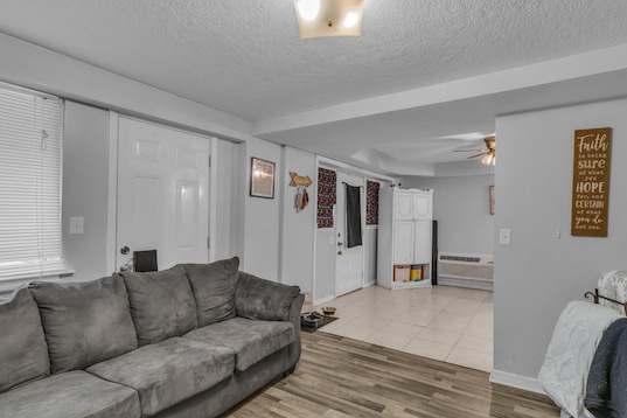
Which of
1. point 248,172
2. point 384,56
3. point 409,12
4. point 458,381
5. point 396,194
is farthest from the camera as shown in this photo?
point 396,194

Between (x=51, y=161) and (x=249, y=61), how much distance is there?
1603mm

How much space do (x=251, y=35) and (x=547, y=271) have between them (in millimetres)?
2707

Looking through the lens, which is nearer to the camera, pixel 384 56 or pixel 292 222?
pixel 384 56

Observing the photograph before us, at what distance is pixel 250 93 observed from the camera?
303 centimetres

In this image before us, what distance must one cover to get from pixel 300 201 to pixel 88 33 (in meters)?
2.77

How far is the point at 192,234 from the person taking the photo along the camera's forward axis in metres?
3.45

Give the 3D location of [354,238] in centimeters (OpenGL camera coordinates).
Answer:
(72, -52, -578)

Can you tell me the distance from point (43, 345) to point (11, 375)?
0.59 feet

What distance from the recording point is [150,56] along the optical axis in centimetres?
242

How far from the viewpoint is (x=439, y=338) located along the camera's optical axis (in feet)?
11.8

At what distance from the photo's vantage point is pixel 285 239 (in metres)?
4.22

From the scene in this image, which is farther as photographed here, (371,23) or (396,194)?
(396,194)

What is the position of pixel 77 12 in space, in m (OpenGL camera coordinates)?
(-1.25, 1.05, -1.93)

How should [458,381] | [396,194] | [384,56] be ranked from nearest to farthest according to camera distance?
[384,56] < [458,381] < [396,194]

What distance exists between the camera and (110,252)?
9.32 feet

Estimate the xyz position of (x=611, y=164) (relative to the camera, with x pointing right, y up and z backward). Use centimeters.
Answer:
(214, 32, -229)

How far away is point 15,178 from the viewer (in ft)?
7.95

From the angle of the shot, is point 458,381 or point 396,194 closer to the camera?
point 458,381

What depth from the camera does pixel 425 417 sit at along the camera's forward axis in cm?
214

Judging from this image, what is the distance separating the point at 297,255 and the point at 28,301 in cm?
286

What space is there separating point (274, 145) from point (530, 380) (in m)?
3.49

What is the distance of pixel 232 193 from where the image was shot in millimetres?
3875
